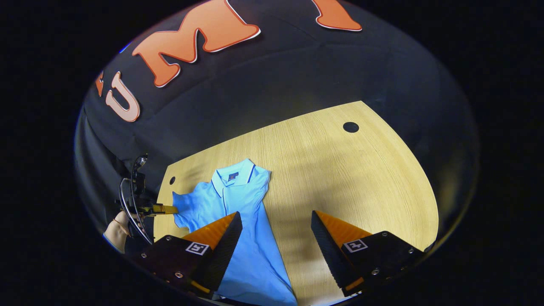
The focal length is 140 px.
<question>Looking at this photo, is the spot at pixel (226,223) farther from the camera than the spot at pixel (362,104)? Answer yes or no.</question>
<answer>no</answer>
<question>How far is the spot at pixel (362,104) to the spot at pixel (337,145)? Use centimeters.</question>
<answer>27.9</answer>
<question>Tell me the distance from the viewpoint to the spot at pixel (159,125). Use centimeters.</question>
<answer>41.5</answer>
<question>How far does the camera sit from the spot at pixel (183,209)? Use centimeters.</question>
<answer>39.0</answer>
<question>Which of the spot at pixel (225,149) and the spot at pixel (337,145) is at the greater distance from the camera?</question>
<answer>spot at pixel (225,149)</answer>
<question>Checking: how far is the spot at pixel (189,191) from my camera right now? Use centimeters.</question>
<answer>47.0</answer>
